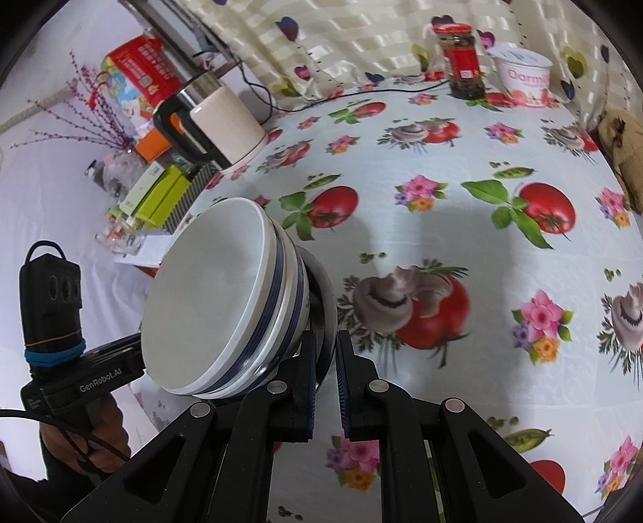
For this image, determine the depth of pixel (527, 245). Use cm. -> 15.6
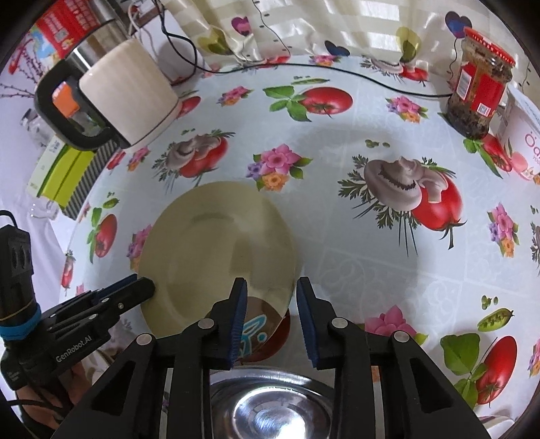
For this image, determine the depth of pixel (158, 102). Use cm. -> 25.1
